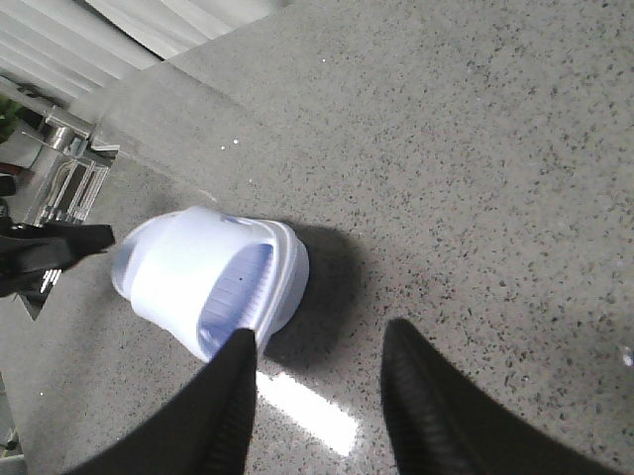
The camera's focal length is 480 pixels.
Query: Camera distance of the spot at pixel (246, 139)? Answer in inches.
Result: I'd estimate 20.7 in.
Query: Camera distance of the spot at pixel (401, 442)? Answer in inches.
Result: I'd estimate 3.9 in.
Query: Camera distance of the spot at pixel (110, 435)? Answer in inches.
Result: I'd estimate 18.7 in.
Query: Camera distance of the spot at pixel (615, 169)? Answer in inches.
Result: I'd estimate 8.9 in.
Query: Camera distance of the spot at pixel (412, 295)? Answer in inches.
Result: I'd estimate 11.1 in.
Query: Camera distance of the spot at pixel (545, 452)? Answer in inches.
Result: I'd estimate 2.5 in.
